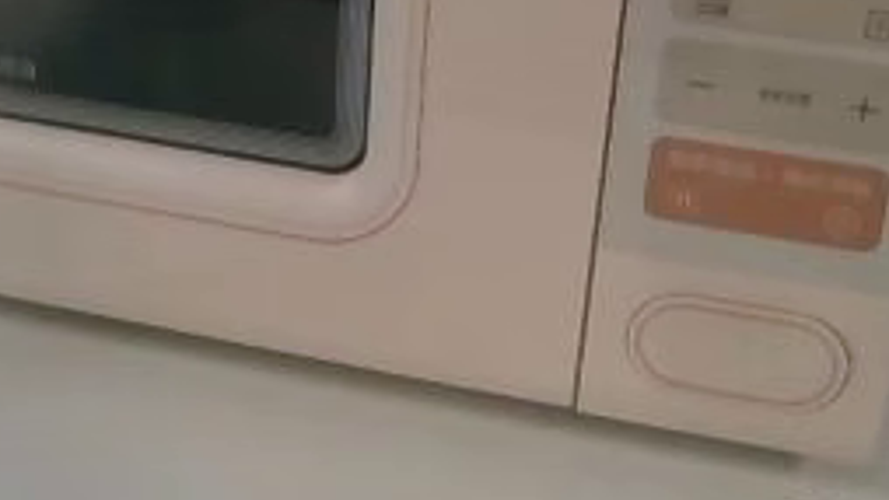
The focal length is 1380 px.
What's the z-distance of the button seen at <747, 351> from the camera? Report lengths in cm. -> Approximately 36.1 cm
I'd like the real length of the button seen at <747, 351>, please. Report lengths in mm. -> Approximately 56 mm
